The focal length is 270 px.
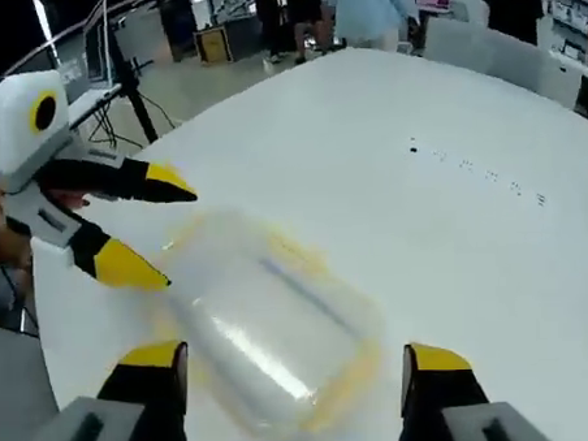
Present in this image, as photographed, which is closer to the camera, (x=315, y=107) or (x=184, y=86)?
(x=315, y=107)

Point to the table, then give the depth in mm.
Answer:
(485, 232), 255 mm

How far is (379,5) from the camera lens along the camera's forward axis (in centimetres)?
92.8

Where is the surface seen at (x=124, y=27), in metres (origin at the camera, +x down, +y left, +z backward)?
(-3.811, 3.378, -3.646)

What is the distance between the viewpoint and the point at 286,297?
0.251 metres

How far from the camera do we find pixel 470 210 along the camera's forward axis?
28.1 centimetres

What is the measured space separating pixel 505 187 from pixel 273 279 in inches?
12.92

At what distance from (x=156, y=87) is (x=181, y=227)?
469.9cm

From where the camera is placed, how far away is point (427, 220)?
28.3 centimetres

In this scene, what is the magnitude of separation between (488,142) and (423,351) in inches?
17.01

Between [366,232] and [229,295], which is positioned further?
[366,232]

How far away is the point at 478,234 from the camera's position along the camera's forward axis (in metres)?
0.256

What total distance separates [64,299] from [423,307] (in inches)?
17.80

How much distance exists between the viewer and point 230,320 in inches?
9.48

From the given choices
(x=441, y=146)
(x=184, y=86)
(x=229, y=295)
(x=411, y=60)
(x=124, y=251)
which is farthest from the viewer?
(x=184, y=86)

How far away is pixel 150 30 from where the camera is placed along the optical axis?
3924 millimetres

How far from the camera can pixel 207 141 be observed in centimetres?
49.6

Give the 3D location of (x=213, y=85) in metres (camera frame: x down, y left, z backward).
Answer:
(-1.741, 1.031, -3.119)
